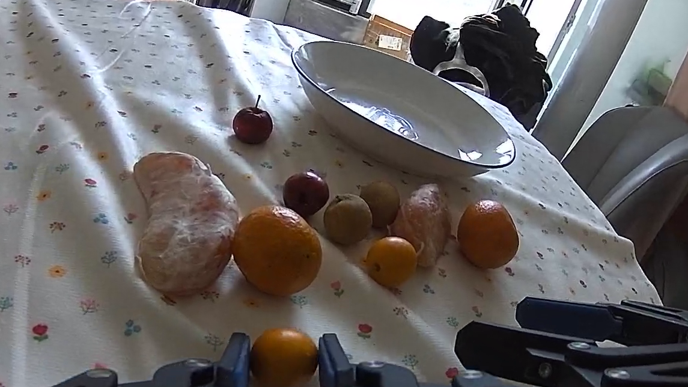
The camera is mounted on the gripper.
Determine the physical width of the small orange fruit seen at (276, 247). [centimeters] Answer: 4.0cm
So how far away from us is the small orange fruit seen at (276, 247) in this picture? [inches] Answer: 7.1in
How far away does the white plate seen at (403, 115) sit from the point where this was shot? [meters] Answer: 0.400m
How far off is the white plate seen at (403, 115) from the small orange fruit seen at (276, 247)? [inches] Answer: 10.8in
